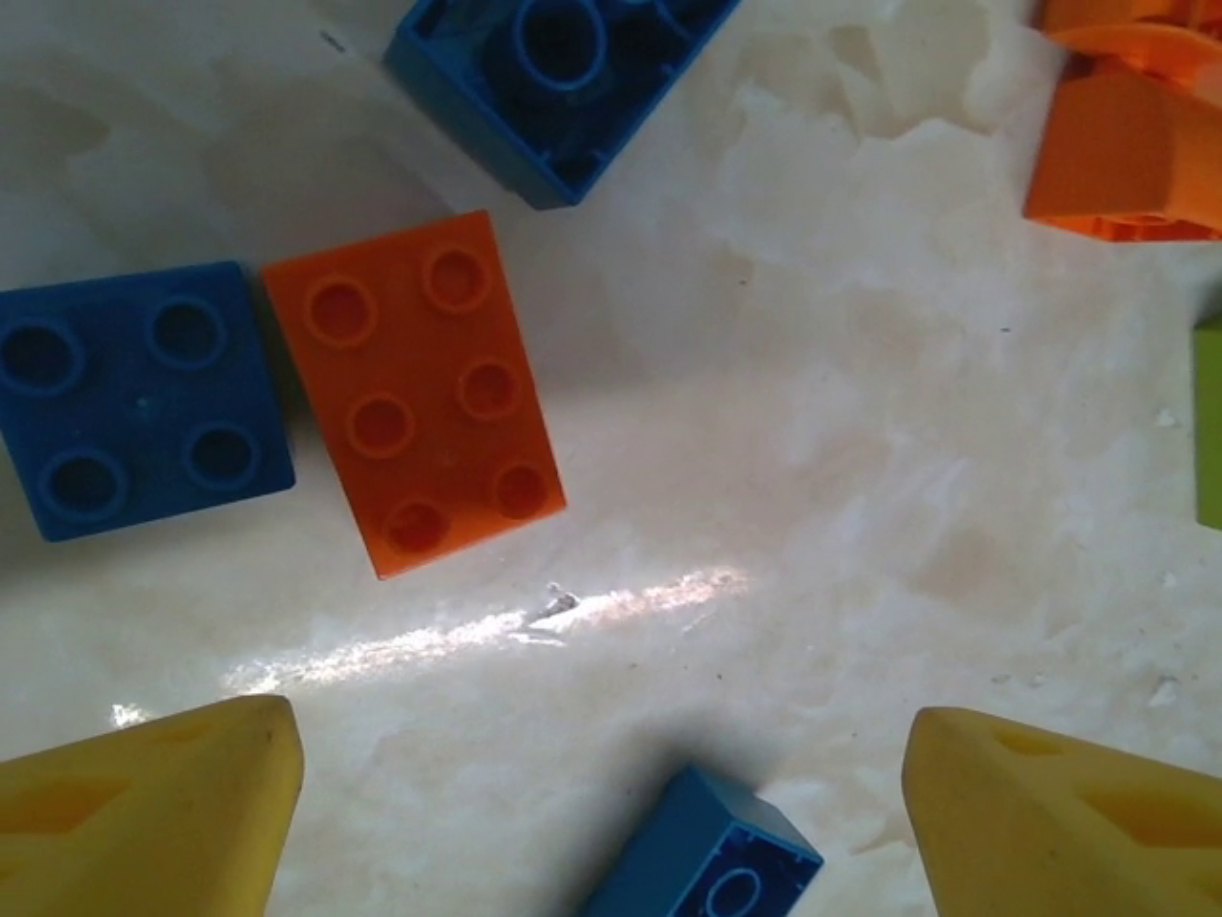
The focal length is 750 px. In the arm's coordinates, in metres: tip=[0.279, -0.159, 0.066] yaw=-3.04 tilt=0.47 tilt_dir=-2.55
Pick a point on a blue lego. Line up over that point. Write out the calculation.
Blue lego: at (138, 400)
Going straight down, the gripper lands at: (487, 586)
Gap right in the image ≈ -0.049 m
Gap up in the image ≈ 0.041 m
Image right, in the arm's axes = (cos(yaw), sin(yaw)) = (cos(-3.04), sin(-3.04)) = (-0.995, -0.101)
Image up, in the arm's axes = (-sin(yaw), cos(yaw)) = (0.101, -0.995)
Move = gap right · image right + gap up · image up = -0.049 · (-0.995, -0.101) + 0.041 · (0.101, -0.995) = (0.053, -0.036) m
New position = tip + move = (0.279, -0.159) + (0.053, -0.036) = (0.332, -0.195) m
Length of the move = √(0.053² + (-0.036)²) = 0.064 m
Lined up before moving (within 0.02 m)? 0.064 ≥ 0.02, so no
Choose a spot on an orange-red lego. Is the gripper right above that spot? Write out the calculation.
Orange-red lego: at (401, 325)
Going straight down, the gripper lands at: (487, 586)
Gap right in the image ≈ -0.016 m
Gap up in the image ≈ 0.049 m
Image right, in the arm's axes = (cos(yaw), sin(yaw)) = (cos(-3.04), sin(-3.04)) = (-0.995, -0.101)
Image up, in the arm's axes = (-sin(yaw), cos(yaw)) = (0.101, -0.995)
Move = gap right · image right + gap up · image up = -0.016 · (-0.995, -0.101) + 0.049 · (0.101, -0.995) = (0.021, -0.047) m
New position = tip + move = (0.279, -0.159) + (0.021, -0.047) = (0.300, -0.206) m
Length of the move = √(0.021² + (-0.047)²) = 0.051 m
Lined up (within 0.02 m)? 0.051 ≥ 0.02, so no
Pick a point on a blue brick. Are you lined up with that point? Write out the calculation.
Blue brick: at (715, 851)
Going straight down, the gripper lands at: (487, 586)
Gap right in the image ≈ 0.039 m
Gap up in the image ≈ -0.055 m
Image right, in the arm's axes = (cos(yaw), sin(yaw)) = (cos(-3.04), sin(-3.04)) = (-0.995, -0.101)
Image up, in the arm's axes = (-sin(yaw), cos(yaw)) = (0.101, -0.995)
Move = gap right · image right + gap up · image up = 0.039 · (-0.995, -0.101) + (-0.055) · (0.101, -0.995) = (-0.044, 0.051) m
New position = tip + move = (0.279, -0.159) + (-0.044, 0.051) = (0.235, -0.108) m
Length of the move = √((-0.044)² + 0.051²) = 0.067 m
Lined up (within 0.02 m)? 0.067 ≥ 0.02, so no
